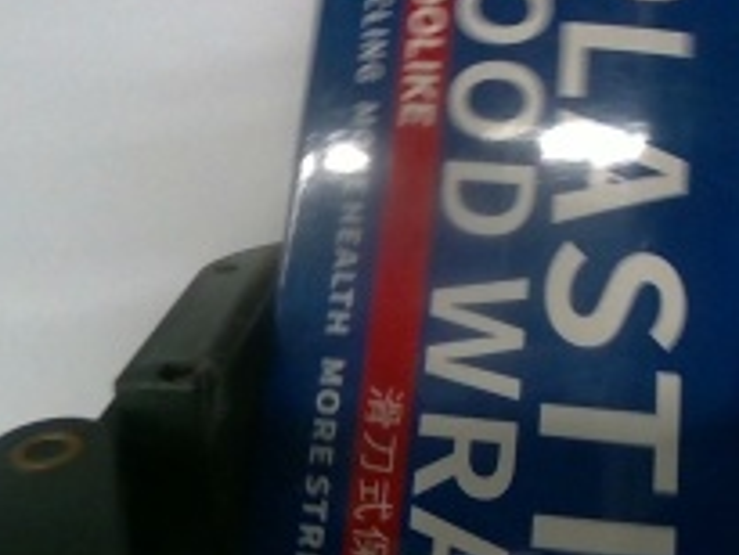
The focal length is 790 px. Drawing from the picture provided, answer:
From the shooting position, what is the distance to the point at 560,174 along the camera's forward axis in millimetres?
72

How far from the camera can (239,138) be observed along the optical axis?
6.07 inches

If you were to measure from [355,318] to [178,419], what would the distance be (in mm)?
18

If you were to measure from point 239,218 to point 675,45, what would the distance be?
0.309ft

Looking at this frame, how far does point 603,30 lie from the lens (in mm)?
75

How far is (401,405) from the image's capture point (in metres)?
0.070

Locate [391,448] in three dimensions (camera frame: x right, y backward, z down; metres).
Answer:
(0.002, -0.069, 0.015)

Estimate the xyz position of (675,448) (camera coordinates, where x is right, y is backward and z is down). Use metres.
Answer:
(0.026, -0.066, 0.015)

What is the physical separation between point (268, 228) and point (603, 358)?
0.091 metres

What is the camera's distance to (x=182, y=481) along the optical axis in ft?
0.220

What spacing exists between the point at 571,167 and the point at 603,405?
0.072ft

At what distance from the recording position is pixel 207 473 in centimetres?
6.6

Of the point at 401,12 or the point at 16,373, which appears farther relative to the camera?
the point at 16,373

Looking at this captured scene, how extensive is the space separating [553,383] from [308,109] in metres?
0.035

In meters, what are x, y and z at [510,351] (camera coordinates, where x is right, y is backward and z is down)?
(0.013, -0.069, 0.007)

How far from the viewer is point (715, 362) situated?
6.7 centimetres

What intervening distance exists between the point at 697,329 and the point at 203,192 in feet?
0.350

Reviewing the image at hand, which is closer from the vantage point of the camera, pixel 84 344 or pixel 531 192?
pixel 531 192

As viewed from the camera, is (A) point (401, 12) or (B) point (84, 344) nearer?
(A) point (401, 12)

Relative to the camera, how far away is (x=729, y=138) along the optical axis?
71mm

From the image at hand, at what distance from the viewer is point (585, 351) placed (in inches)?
2.70
